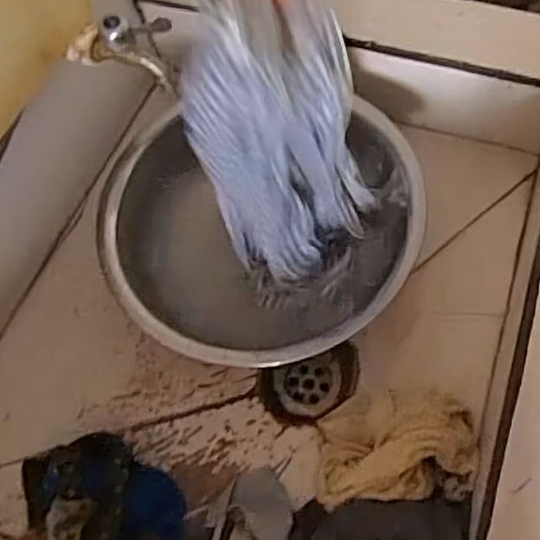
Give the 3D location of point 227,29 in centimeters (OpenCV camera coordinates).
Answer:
(-2.7, -16.1, 43.6)

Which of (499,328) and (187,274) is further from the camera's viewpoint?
(187,274)

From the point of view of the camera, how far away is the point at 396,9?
0.74 meters

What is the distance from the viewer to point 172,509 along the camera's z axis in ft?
2.23

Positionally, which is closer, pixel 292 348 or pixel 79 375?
pixel 292 348

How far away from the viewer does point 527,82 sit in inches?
27.45

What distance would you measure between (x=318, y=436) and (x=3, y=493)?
0.32 metres

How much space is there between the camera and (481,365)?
691 millimetres

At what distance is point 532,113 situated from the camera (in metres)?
0.74

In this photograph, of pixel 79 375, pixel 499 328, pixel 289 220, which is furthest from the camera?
pixel 79 375

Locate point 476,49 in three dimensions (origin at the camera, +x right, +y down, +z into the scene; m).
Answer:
(0.238, -0.255, 0.717)

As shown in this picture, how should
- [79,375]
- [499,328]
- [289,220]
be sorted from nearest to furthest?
[289,220], [499,328], [79,375]

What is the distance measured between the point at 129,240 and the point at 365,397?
12.71 inches

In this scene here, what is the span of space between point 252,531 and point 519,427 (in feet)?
0.92

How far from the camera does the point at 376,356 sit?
72.4cm

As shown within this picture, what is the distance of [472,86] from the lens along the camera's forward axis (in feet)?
2.43

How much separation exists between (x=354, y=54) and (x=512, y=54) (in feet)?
0.61

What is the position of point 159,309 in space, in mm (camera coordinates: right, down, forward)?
(-120, 42, 761)

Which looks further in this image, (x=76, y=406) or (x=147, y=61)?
(x=76, y=406)

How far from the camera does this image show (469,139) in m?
0.83

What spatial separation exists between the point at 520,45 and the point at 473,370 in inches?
14.78

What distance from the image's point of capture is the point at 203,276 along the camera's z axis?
0.79 meters

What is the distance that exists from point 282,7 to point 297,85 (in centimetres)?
7.9
